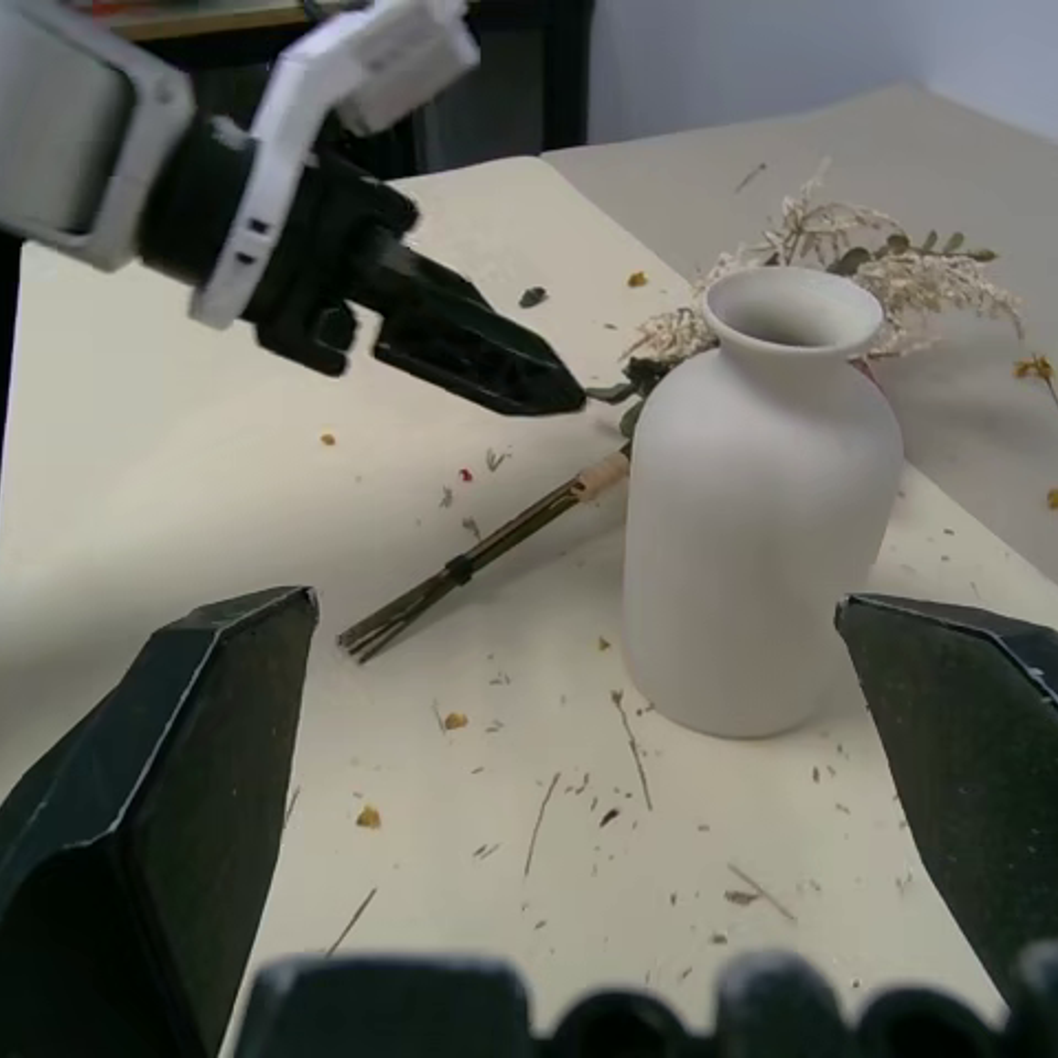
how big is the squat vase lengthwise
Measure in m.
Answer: Approximately 0.147 m
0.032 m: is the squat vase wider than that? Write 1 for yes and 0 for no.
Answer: 1
